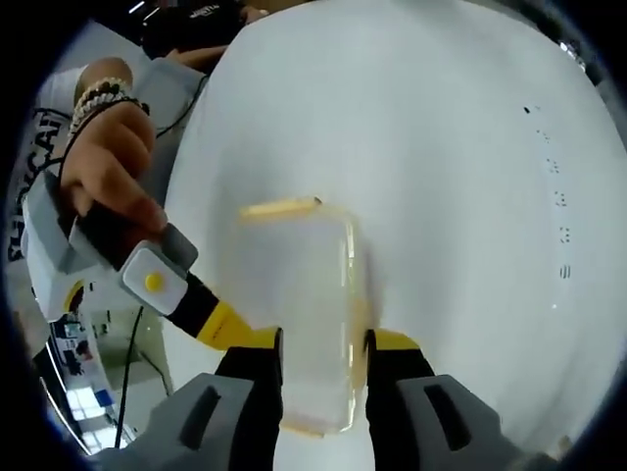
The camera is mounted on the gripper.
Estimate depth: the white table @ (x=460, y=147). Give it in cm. Approximately 16.7 cm
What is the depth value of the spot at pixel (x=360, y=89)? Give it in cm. Approximately 20.7 cm
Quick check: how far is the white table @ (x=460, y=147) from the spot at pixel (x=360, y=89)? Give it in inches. Approximately 5.5 in
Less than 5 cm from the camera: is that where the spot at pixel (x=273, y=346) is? No
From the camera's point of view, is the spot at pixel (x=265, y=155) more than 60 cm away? No
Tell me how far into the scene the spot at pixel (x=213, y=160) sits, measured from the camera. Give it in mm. Approximately 266 mm
